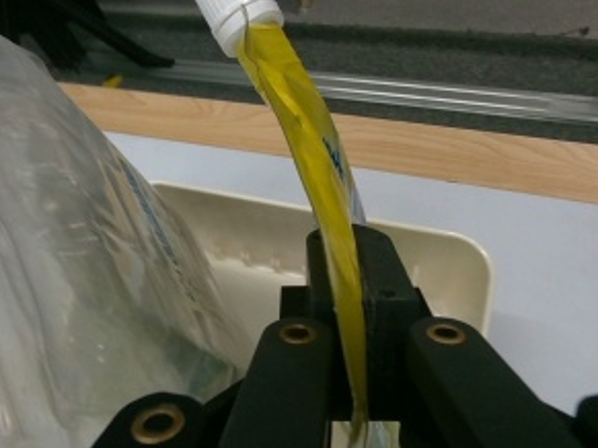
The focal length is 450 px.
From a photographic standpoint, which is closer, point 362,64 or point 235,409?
point 235,409

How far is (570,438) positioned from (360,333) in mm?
36

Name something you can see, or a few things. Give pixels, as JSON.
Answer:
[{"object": "ribbed white plastic cap", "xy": [235, 13]}, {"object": "pouch", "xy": [313, 140]}]

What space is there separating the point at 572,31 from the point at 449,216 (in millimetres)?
1192

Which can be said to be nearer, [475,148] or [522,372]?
[522,372]

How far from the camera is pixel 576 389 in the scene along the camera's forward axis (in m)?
0.279

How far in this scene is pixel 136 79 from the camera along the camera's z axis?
1451 millimetres

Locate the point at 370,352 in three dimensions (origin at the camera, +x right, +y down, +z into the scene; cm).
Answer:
(1.3, 2.3, 7.8)

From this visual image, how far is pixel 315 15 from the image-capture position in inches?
55.92

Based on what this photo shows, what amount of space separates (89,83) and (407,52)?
1.010 m

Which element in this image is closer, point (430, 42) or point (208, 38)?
point (430, 42)

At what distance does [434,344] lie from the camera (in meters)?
0.068

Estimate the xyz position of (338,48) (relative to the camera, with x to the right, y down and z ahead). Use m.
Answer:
(0.119, -0.529, 1.351)

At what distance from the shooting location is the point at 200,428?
2.19 inches

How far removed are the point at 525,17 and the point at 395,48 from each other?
0.374 metres

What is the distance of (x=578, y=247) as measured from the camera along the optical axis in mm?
321

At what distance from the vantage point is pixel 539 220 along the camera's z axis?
1.098 ft

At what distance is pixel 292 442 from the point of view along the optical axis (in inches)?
1.99
